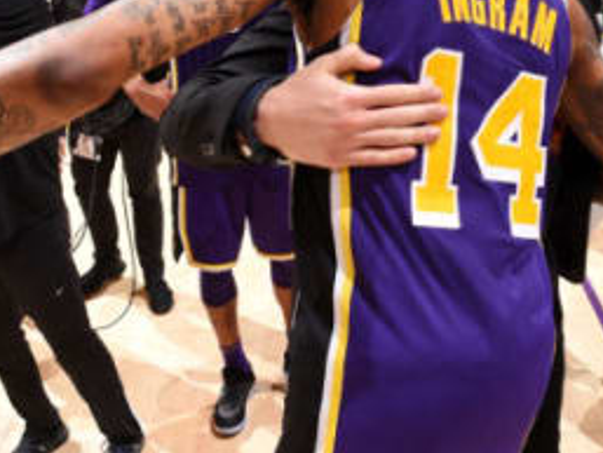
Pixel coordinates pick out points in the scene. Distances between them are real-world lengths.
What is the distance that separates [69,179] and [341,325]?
5579 mm

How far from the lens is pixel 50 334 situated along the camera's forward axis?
11.3 ft

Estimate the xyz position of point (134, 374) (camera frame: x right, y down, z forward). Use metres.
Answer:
(-0.68, 0.61, 4.44)

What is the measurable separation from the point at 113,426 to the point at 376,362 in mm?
2319

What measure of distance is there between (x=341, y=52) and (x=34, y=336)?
373 cm

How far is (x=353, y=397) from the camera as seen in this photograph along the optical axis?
1526mm

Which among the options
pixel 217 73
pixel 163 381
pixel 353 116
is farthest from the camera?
pixel 163 381

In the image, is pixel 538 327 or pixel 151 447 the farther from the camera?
pixel 151 447

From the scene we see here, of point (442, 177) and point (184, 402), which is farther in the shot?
point (184, 402)

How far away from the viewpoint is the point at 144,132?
16.1ft

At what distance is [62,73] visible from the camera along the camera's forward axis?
127cm

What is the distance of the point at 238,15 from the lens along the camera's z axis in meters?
1.36

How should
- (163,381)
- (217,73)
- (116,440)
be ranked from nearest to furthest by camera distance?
(217,73), (116,440), (163,381)

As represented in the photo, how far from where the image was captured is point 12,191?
10.6ft

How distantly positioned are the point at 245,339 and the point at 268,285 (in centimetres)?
63

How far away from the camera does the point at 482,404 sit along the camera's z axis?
1554 mm

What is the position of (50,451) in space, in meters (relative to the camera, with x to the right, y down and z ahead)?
(-0.88, 0.81, 3.89)

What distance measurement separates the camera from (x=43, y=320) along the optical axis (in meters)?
3.42

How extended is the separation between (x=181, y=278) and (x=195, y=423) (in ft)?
4.77

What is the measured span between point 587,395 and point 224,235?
1.62 meters

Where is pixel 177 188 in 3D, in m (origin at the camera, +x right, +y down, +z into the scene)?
(-0.47, -0.15, 4.06)

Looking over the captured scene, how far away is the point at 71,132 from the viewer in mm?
5141
